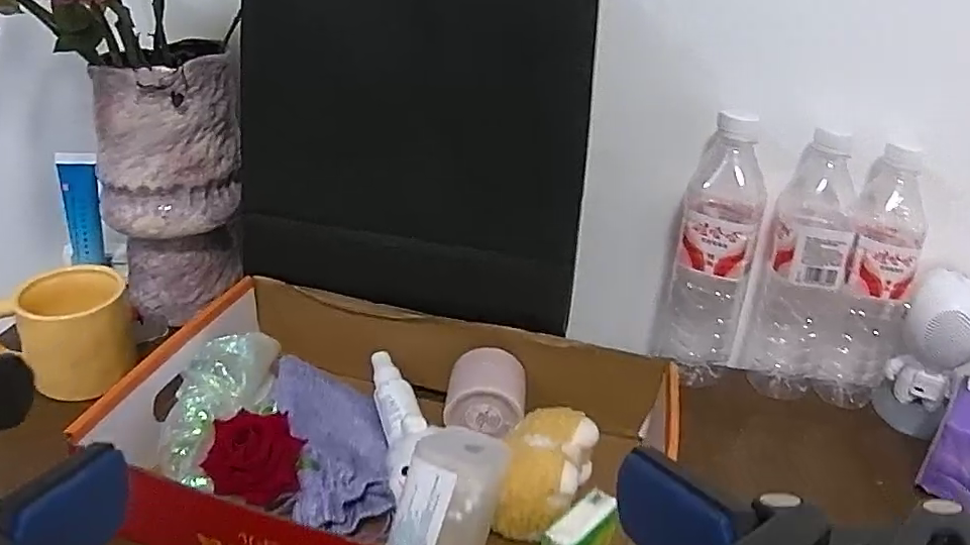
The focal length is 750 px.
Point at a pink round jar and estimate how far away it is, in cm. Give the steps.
Pixel: (485, 389)
Edge pixels: (449, 381), (526, 400)
Size in pixels = sqrt((526 - 449)^2 + (400 - 381)^2) = 79 px
Actual size: about 5.5 cm
Distance = focal length * actual size / size in pixels = 750 * 5.5 / 79 = 52.2 cm
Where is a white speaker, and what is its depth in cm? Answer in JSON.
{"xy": [946, 342], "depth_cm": 48.1}
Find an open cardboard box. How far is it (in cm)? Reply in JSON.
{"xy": [274, 544], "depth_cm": 37.2}
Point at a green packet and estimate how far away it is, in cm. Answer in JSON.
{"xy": [574, 539], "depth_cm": 34.9}
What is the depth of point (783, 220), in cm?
52.9
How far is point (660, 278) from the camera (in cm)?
62.1
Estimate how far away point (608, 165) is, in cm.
59.7
